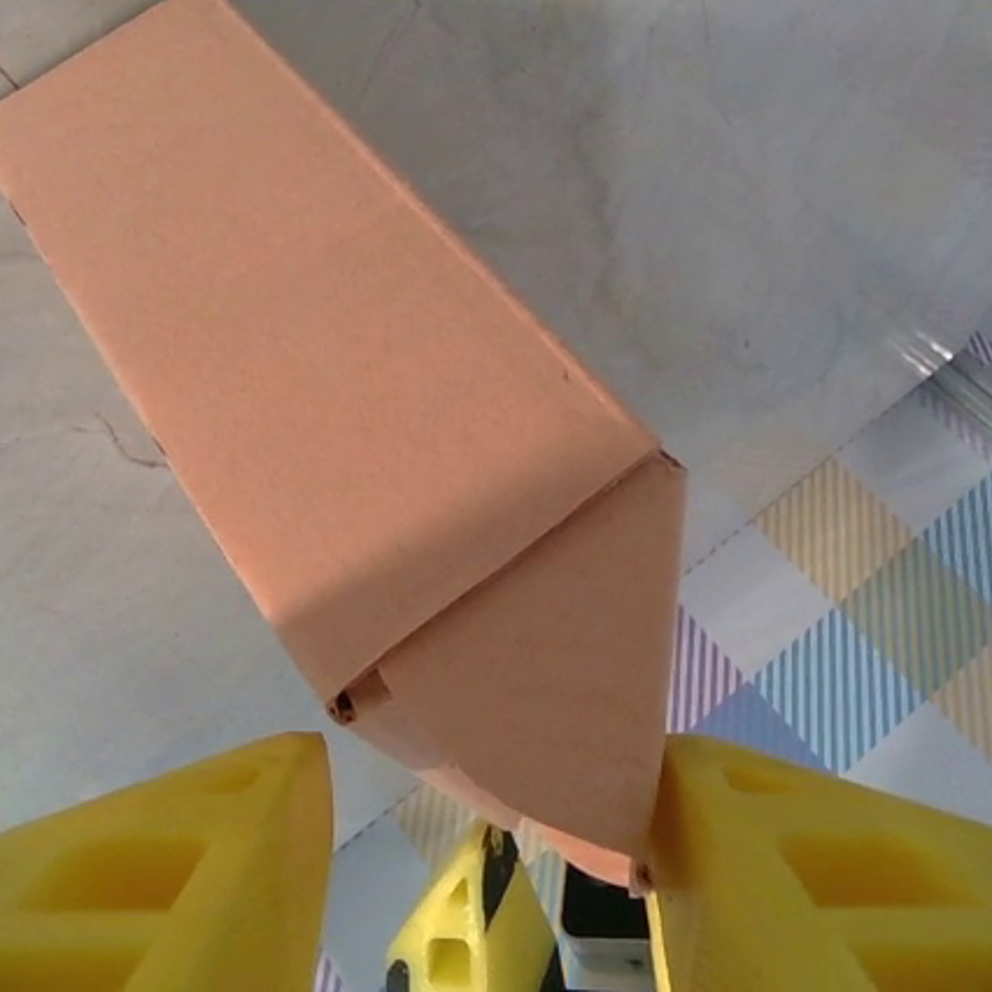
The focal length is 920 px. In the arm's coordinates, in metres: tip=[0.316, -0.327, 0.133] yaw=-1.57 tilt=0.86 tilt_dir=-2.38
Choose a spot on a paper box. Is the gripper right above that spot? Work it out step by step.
Paper box: pixel (434, 501)
Where the gripper would land: (21, 175)
Error right in the image ~ 0.010 m
Error up in the image ~ 0.019 m (as if seen from straight overhead; perspective puts the point's pixel below the landing spot)
Image right, in the arm's axes = (cos(yaw), sin(yaw)) = (cos(-1.57), sin(-1.57)) = (0.001, -1.000)
Image up, in the arm's axes = (-sin(yaw), cos(yaw)) = (1.000, 0.001)
Move = error right * image right + error up * image up = 0.010 * (0.001, -1.000) + 0.019 * (1.000, 0.001) = (0.019, -0.010) m
Goal = tip + move = (0.316, -0.327) + (0.019, -0.010) = (0.335, -0.337) m
Length of the move = sqrt(0.019**2 + (-0.010)**2) = 0.021 m
Lined up (within 0.02 m)? 0.021 >= 0.02, so no
